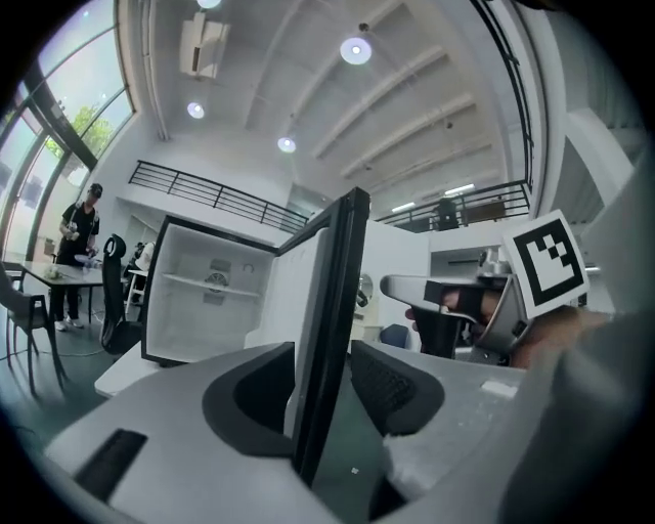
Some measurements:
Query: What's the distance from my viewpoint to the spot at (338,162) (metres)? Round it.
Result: ~5.7 meters
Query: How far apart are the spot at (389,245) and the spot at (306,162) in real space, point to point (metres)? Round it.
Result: ~5.3 meters
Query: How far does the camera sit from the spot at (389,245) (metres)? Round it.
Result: ~2.4 meters
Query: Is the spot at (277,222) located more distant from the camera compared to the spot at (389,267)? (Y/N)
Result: Y
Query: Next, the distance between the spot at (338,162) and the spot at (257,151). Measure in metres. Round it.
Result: ~3.2 meters
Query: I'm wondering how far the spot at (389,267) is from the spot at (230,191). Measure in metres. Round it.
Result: ~5.0 meters
